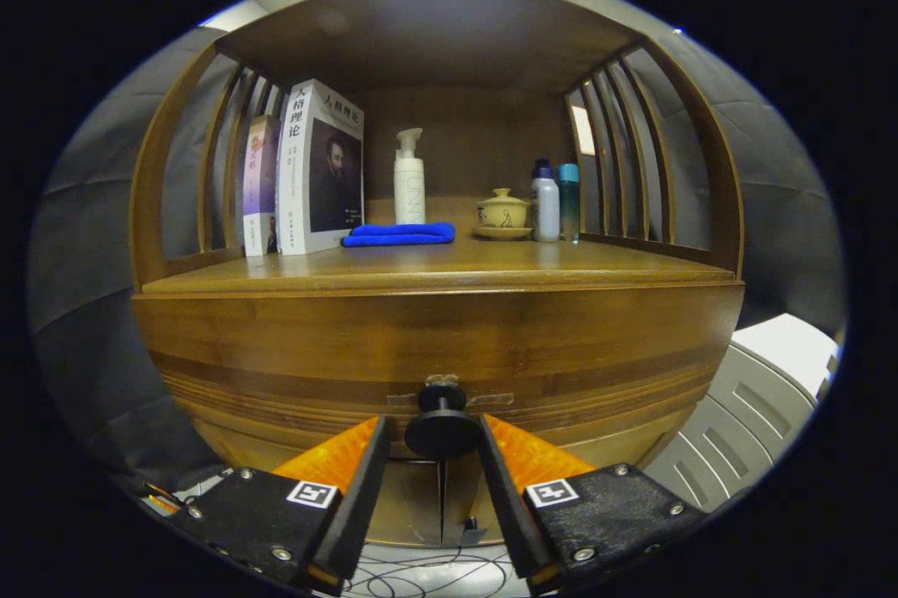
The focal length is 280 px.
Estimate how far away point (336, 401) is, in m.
0.162
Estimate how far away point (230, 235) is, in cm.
28.5
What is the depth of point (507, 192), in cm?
36.7
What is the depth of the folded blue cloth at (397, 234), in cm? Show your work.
Real size ≈ 13.5 cm
Opposite edges: (345, 236), (454, 232)
Size in pixels = √((454 - 345)² + (236 - 232)²) = 109 px
Distance from the camera = focal length · real size / size in pixels = 280 · 13.5 / 109 = 34.7 cm
